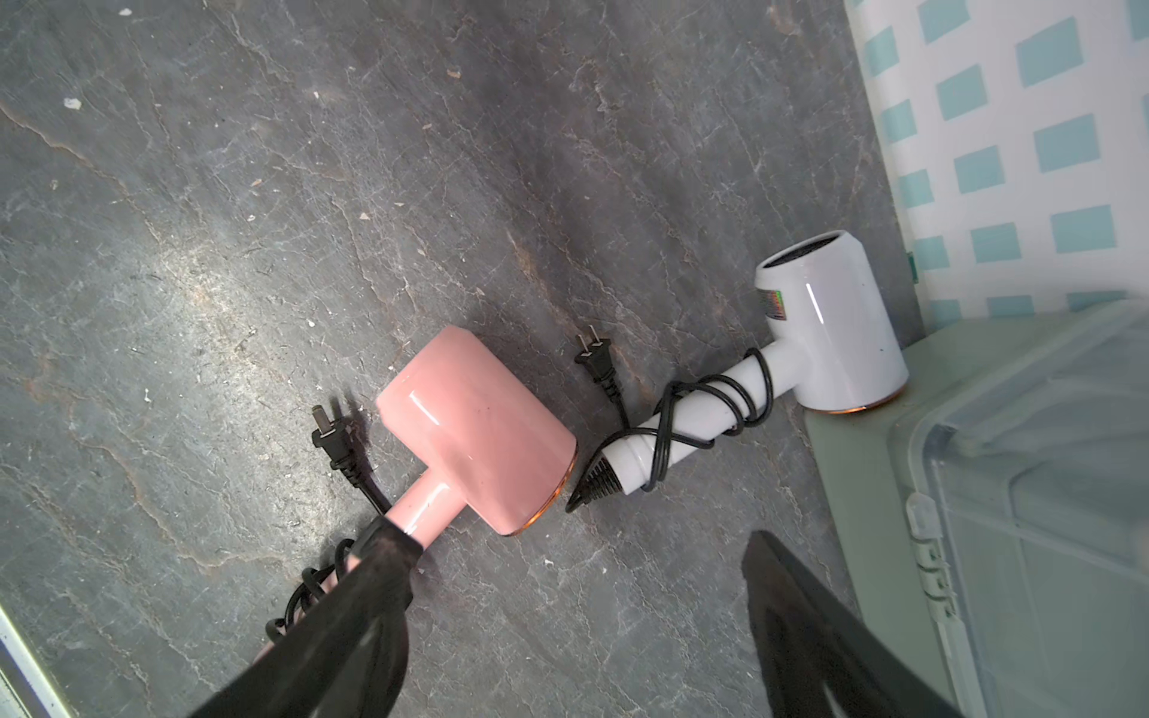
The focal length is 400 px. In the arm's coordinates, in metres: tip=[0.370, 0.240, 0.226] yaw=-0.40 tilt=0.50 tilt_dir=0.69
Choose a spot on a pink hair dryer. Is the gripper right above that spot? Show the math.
Pink hair dryer: at (464, 414)
Going straight down, the gripper lands at: (507, 435)
Gap right in the image ~ -0.023 m
Gap up in the image ~ 0.012 m
Image right, in the arm's axes = (cos(yaw), sin(yaw)) = (cos(-0.40), sin(-0.40)) = (0.921, -0.389)
Image up, in the arm's axes = (-sin(yaw), cos(yaw)) = (0.389, 0.921)
Move = gap right * image right + gap up * image up = -0.023 * (0.921, -0.389) + 0.012 * (0.389, 0.921) = (-0.017, 0.020) m
Goal = tip + move = (0.370, 0.240) + (-0.017, 0.020) = (0.353, 0.260) m
Length of the move = sqrt((-0.017)**2 + 0.020**2) = 0.026 m
Lined up (within 0.02 m)? 0.026 >= 0.02, so no
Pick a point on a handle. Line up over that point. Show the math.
Handle: at (432, 502)
Going straight down, the gripper lands at: (507, 435)
Gap right in the image ~ -0.043 m
Gap up in the image ~ -0.043 m
Image right, in the arm's axes = (cos(yaw), sin(yaw)) = (cos(-0.40), sin(-0.40)) = (0.921, -0.389)
Image up, in the arm's axes = (-sin(yaw), cos(yaw)) = (0.389, 0.921)
Move = gap right * image right + gap up * image up = -0.043 * (0.921, -0.389) + (-0.043) * (0.389, 0.921) = (-0.056, -0.023) m
Goal = tip + move = (0.370, 0.240) + (-0.056, -0.023) = (0.314, 0.217) m
Length of the move = sqrt((-0.056)**2 + (-0.023)**2) = 0.061 m
Lined up before the move (within 0.02 m)? 0.061 >= 0.02, so no
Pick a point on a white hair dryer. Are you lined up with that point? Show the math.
White hair dryer: at (832, 355)
Going straight down, the gripper lands at: (507, 435)
Gap right in the image ~ 0.229 m
Gap up in the image ~ 0.044 m
Image right, in the arm's axes = (cos(yaw), sin(yaw)) = (cos(-0.40), sin(-0.40)) = (0.921, -0.389)
Image up, in the arm's axes = (-sin(yaw), cos(yaw)) = (0.389, 0.921)
Move = gap right * image right + gap up * image up = 0.229 * (0.921, -0.389) + 0.044 * (0.389, 0.921) = (0.228, -0.049) m
Goal = tip + move = (0.370, 0.240) + (0.228, -0.049) = (0.598, 0.191) m
Length of the move = sqrt(0.228**2 + (-0.049)**2) = 0.233 m
Lined up (within 0.02 m)? 0.233 >= 0.02, so no
